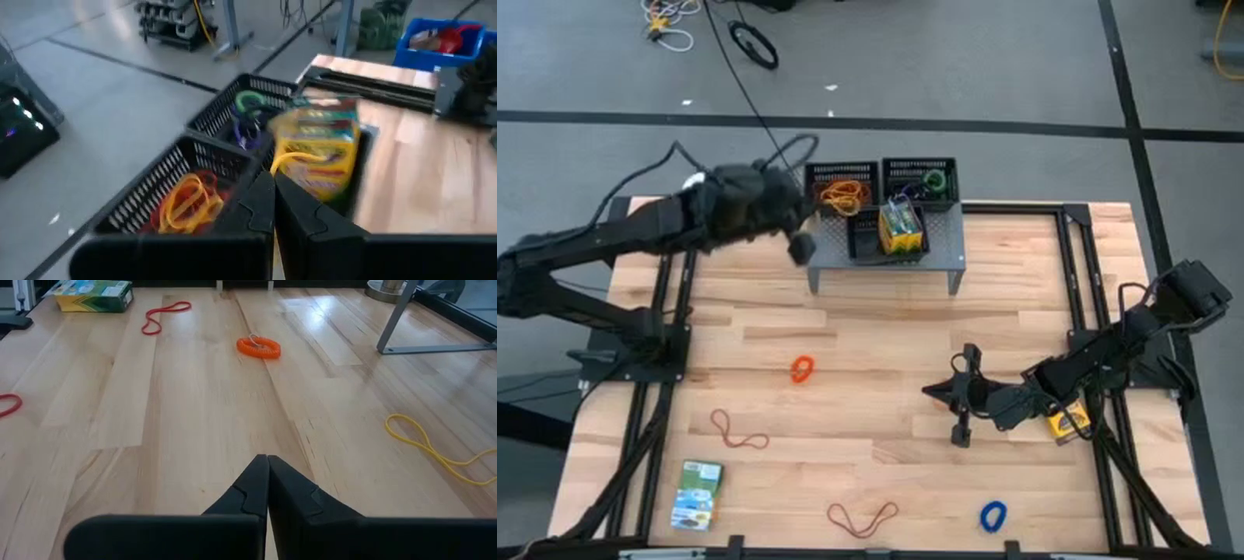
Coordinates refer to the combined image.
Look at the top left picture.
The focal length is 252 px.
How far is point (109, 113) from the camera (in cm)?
218.5
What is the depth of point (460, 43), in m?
1.666
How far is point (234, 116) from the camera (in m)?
0.399
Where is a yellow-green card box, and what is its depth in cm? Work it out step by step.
Position in the image: (319, 148)
Endpoints: (274, 150), (357, 147)
Size in the image = √((357 − 274)² + (150 − 147)²) = 83 px
True size ≈ 8.0 cm
Distance = focal length × true size ÷ size in the image = 252 × 8.0 ÷ 83 = 24.3 cm
